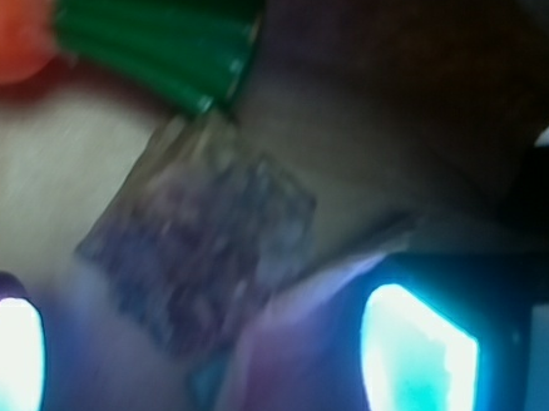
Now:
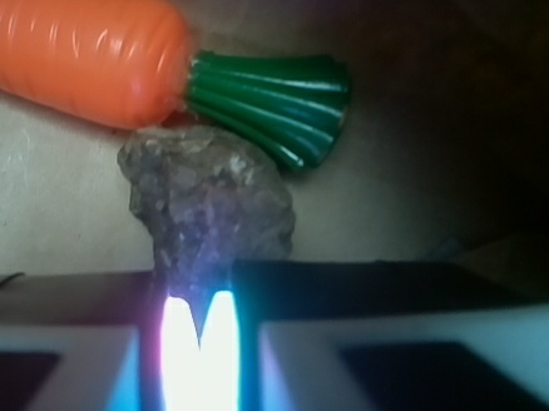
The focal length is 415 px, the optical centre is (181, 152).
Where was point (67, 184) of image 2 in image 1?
out of view
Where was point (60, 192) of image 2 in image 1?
out of view
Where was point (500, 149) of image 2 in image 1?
[428, 129]
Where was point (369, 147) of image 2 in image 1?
[282, 127]
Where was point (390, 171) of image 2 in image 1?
[307, 154]
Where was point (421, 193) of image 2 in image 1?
[342, 180]
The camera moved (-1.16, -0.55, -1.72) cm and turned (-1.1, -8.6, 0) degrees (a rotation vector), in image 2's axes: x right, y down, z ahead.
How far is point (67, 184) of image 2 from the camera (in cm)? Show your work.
In image 1: out of view, so can't triangulate
Depth ≈ 10.1 cm
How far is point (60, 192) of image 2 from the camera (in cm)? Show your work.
In image 1: out of view, so can't triangulate
Depth ≈ 10.1 cm
